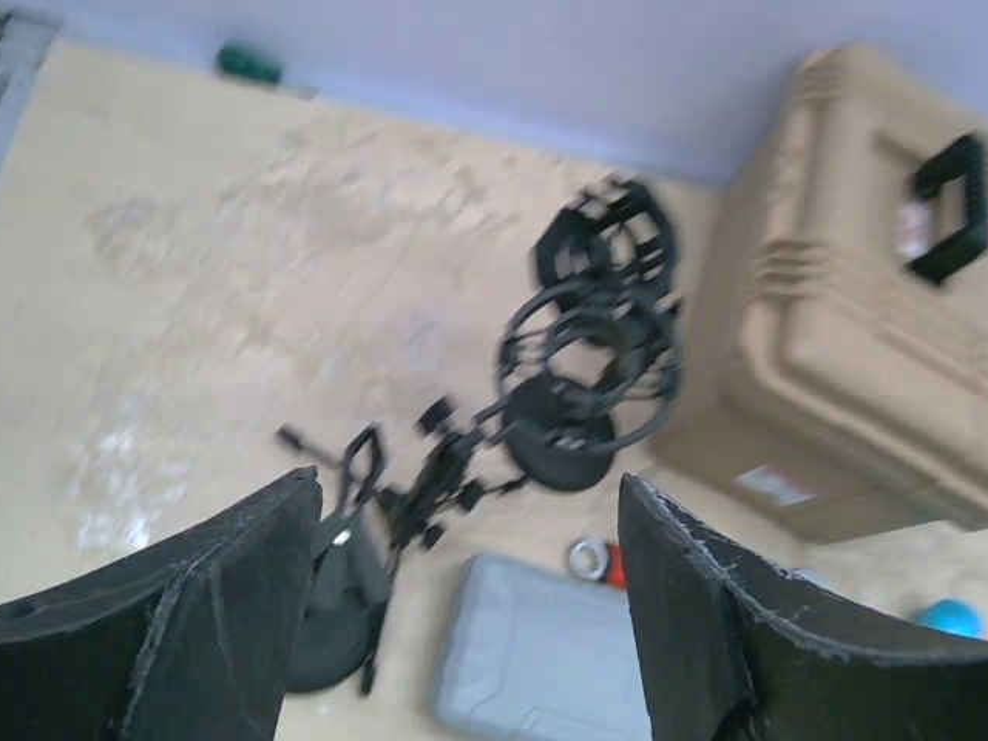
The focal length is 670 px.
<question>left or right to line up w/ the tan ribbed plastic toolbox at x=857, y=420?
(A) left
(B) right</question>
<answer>(B) right</answer>
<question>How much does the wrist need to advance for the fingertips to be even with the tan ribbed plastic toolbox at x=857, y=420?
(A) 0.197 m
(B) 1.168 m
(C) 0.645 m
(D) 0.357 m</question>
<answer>(A) 0.197 m</answer>
